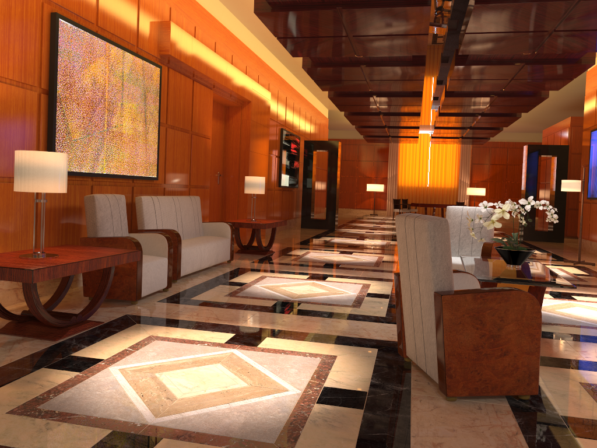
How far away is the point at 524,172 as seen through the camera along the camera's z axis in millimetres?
13616

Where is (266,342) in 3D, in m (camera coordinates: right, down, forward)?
(-0.23, 0.98, 3.62)

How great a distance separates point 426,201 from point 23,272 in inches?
921

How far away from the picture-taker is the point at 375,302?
511cm

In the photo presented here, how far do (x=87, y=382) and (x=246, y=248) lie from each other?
19.3ft

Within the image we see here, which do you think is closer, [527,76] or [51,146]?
[51,146]

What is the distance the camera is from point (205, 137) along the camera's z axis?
324 inches

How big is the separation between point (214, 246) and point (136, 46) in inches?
102

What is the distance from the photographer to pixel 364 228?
1542 cm

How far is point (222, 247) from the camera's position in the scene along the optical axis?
6901 mm

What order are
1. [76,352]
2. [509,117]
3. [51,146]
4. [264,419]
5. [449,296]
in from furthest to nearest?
[509,117]
[51,146]
[76,352]
[449,296]
[264,419]

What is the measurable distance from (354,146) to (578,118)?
12216 mm

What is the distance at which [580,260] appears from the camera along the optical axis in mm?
8860

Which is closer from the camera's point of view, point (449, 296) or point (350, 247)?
point (449, 296)

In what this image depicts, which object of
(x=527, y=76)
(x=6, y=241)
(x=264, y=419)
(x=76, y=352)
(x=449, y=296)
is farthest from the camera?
(x=527, y=76)

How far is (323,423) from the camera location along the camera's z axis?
240cm

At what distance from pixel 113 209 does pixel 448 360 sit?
3502mm

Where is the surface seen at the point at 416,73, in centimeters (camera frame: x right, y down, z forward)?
(215, -236, 941)

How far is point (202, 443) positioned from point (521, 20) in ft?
20.3

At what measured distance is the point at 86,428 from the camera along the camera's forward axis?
226 centimetres

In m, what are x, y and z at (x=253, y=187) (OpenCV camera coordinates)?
(-0.73, -0.26, 8.36)

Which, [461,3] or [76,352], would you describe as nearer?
[76,352]

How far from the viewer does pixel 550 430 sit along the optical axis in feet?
7.95
